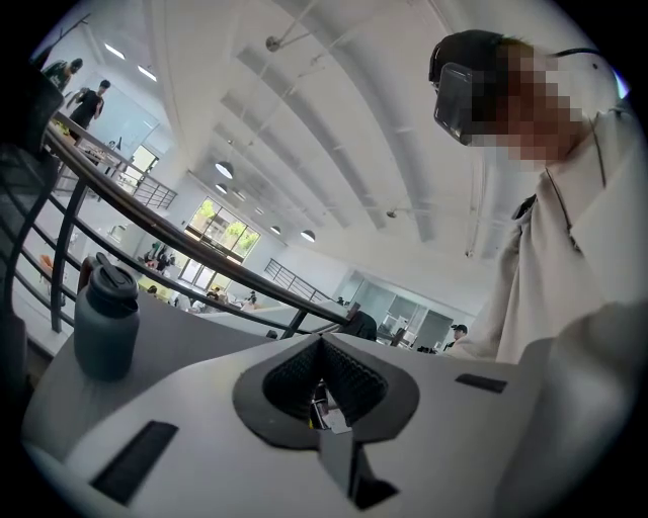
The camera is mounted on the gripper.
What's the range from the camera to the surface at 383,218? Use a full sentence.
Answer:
In this image, the depth of the surface at 383,218 is roughly 127.8 in.
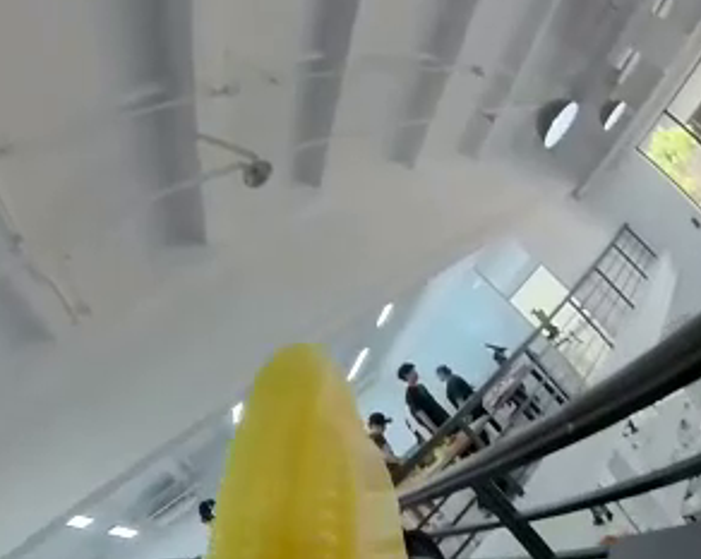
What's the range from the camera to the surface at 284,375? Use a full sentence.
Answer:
In this image, the depth of the surface at 284,375 is roughly 3.6 in.
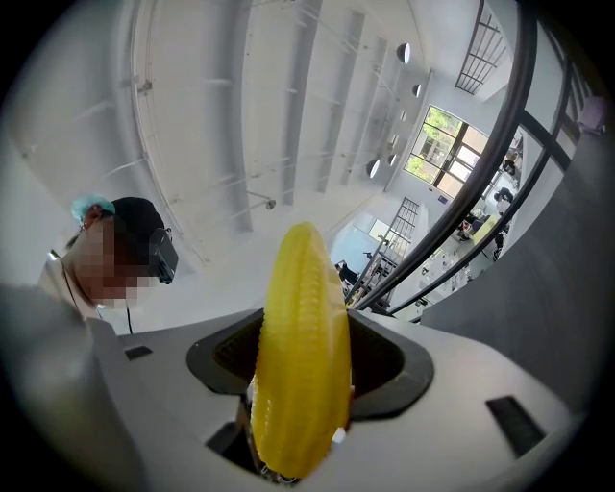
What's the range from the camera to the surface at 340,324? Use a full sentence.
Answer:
In this image, the depth of the surface at 340,324 is roughly 3.4 in.
